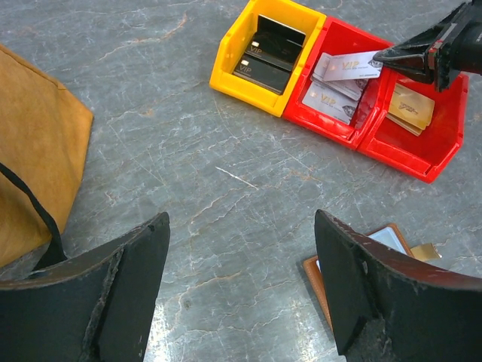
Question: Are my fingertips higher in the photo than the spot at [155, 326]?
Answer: Yes.

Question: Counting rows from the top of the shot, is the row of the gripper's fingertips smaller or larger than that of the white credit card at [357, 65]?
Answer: The row number is larger for the gripper's fingertips.

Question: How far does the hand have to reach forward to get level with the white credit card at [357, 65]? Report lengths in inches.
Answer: Approximately 13.5 in.

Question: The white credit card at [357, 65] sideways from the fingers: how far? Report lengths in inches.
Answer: For the white credit card at [357, 65]: 6.9 in right.

